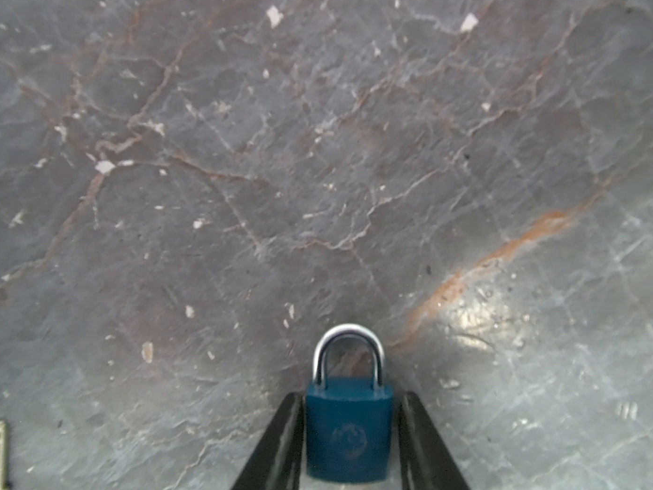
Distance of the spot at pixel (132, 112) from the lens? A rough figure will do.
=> The distance from the camera to the spot at pixel (132, 112) comes out to 9 cm.
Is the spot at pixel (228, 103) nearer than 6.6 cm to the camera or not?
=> nope
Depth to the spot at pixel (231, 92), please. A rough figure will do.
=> The spot at pixel (231, 92) lies at roughly 9 cm from the camera.
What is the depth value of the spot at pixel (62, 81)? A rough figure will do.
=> The z-distance from the camera to the spot at pixel (62, 81) is 10 cm.
